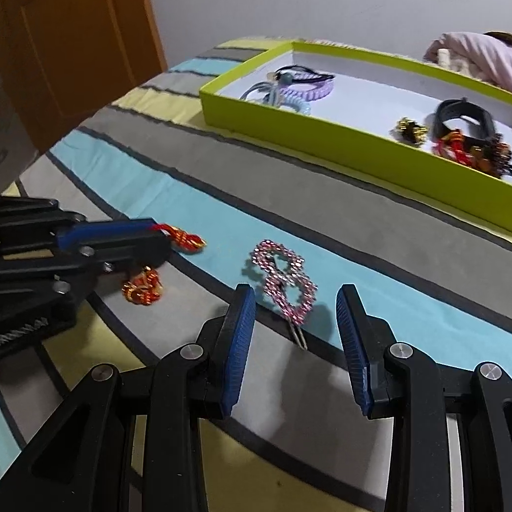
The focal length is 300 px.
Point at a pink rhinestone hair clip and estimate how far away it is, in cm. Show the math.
Position in the image: (264, 255)
Opposite edges: (264, 291), (303, 273)
Size in the image = √((303 - 264)² + (291 - 273)²) = 43 px
Real size ≈ 2.1 cm
Distance from the camera = focal length × real size / size in the image = 300 × 2.1 / 43 = 14.7 cm
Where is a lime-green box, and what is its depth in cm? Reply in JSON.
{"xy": [348, 130], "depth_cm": 17.9}
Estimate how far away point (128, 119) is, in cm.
28.5
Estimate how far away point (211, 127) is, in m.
0.253
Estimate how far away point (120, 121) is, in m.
0.284
